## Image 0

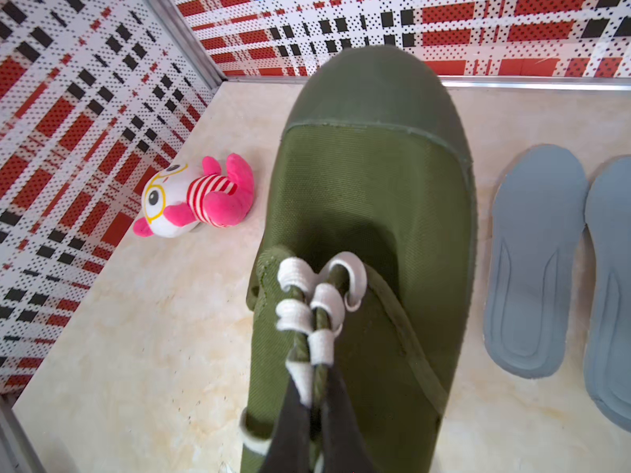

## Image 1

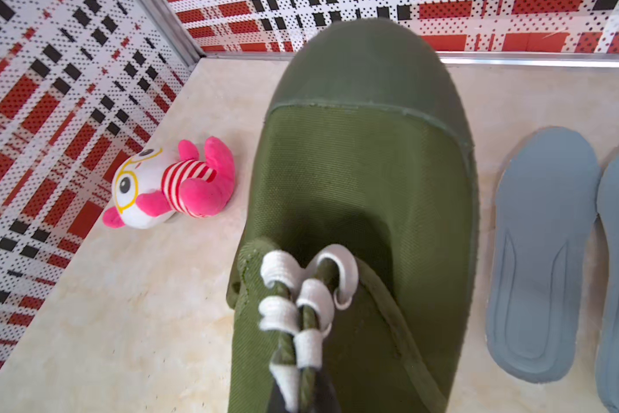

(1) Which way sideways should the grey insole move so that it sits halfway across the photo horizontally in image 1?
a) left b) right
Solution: a
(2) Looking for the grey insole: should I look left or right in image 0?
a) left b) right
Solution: b
